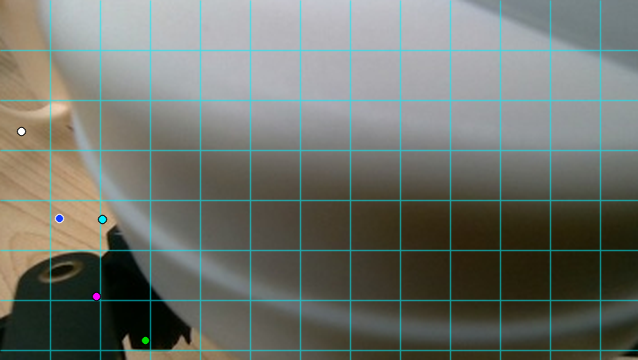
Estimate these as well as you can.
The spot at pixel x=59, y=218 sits 6 inches from the camera.
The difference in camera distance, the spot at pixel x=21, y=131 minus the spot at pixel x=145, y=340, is 5 inches.
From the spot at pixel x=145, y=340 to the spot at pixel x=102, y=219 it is 4 inches.
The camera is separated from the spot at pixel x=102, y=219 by 6 inches.
